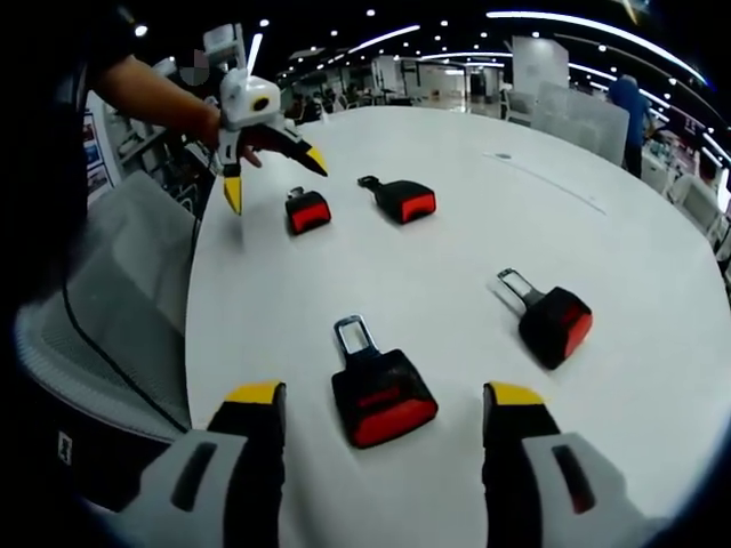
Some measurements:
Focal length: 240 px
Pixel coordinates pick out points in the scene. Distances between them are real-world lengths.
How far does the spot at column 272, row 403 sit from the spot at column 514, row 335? 16.2 centimeters
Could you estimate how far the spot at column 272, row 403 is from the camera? 8.5 centimeters
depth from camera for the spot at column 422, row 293 19.3 centimeters
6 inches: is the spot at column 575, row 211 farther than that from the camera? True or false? true
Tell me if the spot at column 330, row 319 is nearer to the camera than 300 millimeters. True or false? true
